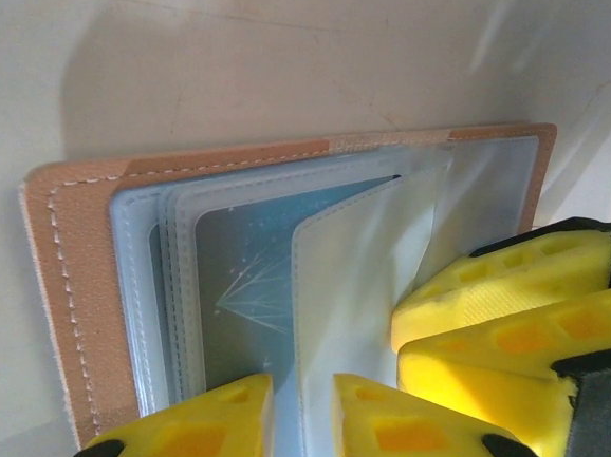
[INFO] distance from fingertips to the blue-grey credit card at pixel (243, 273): 1.3 inches
